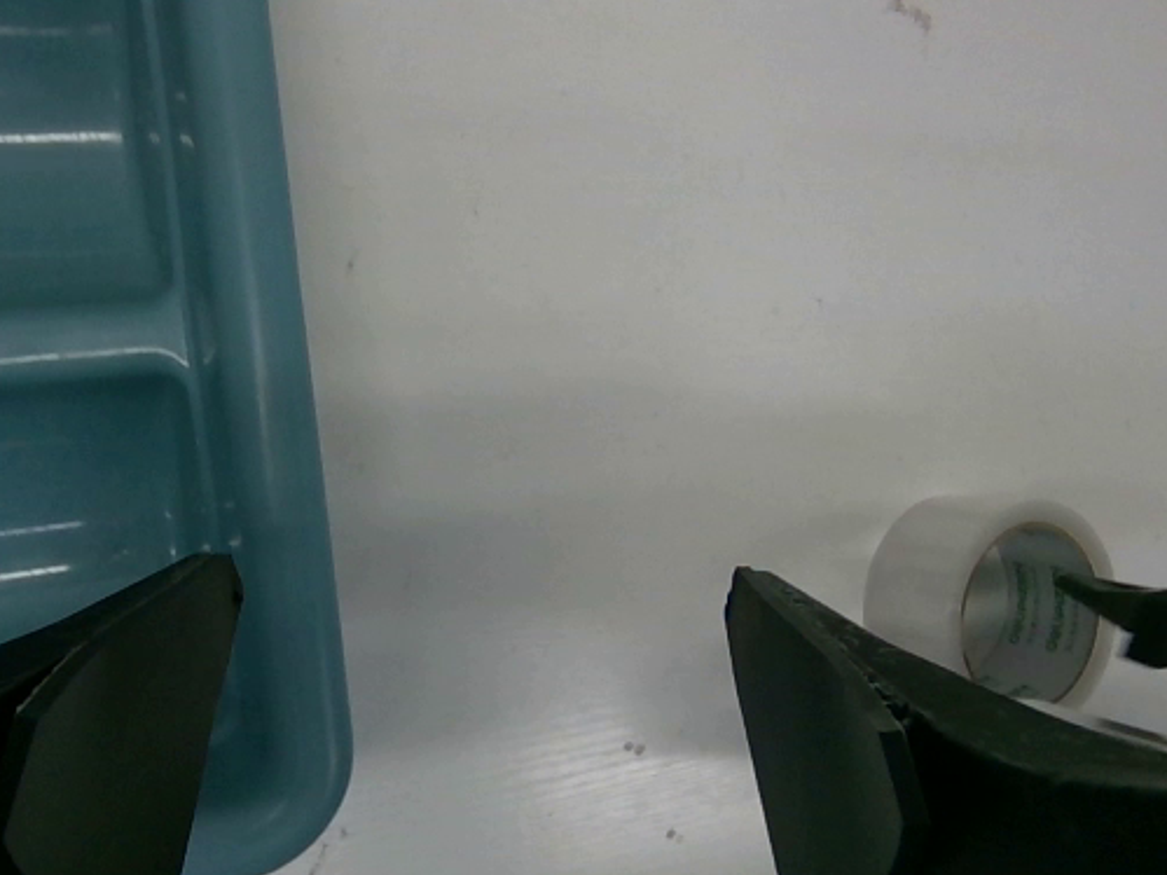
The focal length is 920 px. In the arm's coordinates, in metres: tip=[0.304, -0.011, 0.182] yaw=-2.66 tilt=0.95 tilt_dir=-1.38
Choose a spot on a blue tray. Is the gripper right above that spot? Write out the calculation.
Blue tray: at (36, 366)
Spot straight below the gripper: (301, 528)
Error right in the image ≈ -0.076 m
Error up in the image ≈ 0.044 m
Image right, in the arm's axes = (cos(yaw), sin(yaw)) = (cos(-2.66), sin(-2.66)) = (-0.886, -0.463)
Image up, in the arm's axes = (-sin(yaw), cos(yaw)) = (0.463, -0.886)
Move = error right × image right + error up × image up = -0.076 × (-0.886, -0.463) + 0.044 × (0.463, -0.886) = (0.088, -0.004) m
Target = tip + move = (0.304, -0.011) + (0.088, -0.004) = (0.392, -0.015) m
Length of the move = √(0.088² + (-0.004)²) = 0.088 m
Lined up (within 0.02 m)? 0.088 ≥ 0.02, so no
